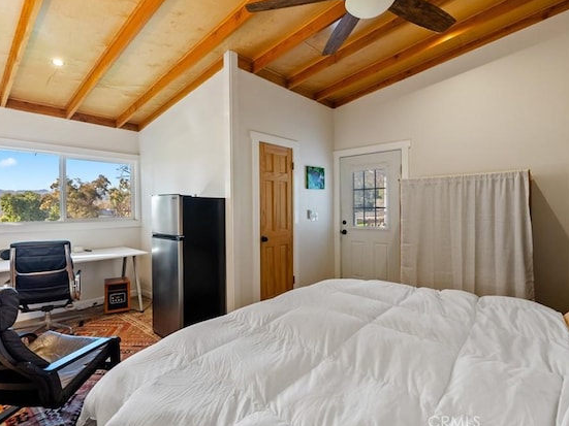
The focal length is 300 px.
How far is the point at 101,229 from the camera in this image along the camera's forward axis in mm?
4128

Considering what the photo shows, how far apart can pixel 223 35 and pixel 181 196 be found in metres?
1.51

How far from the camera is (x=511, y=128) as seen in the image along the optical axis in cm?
314

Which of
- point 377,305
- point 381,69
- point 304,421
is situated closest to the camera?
point 304,421

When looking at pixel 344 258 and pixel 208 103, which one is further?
pixel 344 258

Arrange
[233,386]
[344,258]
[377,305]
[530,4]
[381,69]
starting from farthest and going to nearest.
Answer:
1. [344,258]
2. [381,69]
3. [530,4]
4. [377,305]
5. [233,386]

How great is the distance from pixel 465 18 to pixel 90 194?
494 cm

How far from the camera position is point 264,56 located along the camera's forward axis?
10.4ft

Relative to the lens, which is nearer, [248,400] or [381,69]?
[248,400]

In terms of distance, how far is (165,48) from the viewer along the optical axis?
111 inches

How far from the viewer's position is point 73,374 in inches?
62.3

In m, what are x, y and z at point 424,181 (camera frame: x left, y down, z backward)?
(-1.61, -0.37, -3.46)

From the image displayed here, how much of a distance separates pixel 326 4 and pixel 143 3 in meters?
1.46

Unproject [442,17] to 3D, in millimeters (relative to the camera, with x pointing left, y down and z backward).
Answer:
(-1120, -1395, -2131)

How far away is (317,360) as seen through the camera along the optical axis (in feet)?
4.21

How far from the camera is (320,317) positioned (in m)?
1.66

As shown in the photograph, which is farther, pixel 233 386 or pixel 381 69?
pixel 381 69

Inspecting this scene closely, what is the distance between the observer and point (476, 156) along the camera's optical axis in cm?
335

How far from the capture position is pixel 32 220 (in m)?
3.57

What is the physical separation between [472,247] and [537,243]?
589mm

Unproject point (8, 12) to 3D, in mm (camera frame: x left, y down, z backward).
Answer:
(2057, -1494, -2147)

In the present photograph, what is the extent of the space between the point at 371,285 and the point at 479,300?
0.71 metres

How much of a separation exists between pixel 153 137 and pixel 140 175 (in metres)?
0.67
